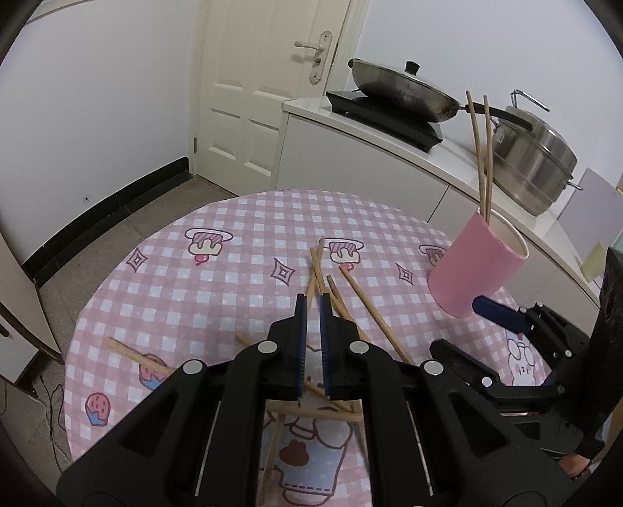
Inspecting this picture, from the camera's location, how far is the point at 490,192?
213mm

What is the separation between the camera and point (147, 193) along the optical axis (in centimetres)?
125.4

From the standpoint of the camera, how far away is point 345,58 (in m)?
0.74

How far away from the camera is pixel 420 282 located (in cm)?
26.6

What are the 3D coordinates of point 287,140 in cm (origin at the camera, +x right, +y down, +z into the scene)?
(-6.1, -23.3, 52.7)

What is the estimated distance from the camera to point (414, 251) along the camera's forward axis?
305mm

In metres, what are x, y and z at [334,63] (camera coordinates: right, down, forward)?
(0.081, -0.698, 0.767)

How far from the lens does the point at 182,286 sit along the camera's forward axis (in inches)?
7.58

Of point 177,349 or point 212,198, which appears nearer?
point 177,349

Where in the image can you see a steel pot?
(534, 156)

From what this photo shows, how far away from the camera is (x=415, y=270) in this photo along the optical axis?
0.28m

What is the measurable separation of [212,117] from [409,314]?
141.8 cm

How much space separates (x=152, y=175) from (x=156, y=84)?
0.58 m

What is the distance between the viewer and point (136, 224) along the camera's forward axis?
1067mm

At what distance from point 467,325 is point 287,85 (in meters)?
1.08

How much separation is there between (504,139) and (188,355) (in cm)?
75.2

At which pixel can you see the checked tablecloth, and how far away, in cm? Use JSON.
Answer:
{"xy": [175, 293], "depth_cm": 18.6}

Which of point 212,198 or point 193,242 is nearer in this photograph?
point 193,242

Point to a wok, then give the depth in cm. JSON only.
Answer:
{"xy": [401, 90], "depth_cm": 44.6}
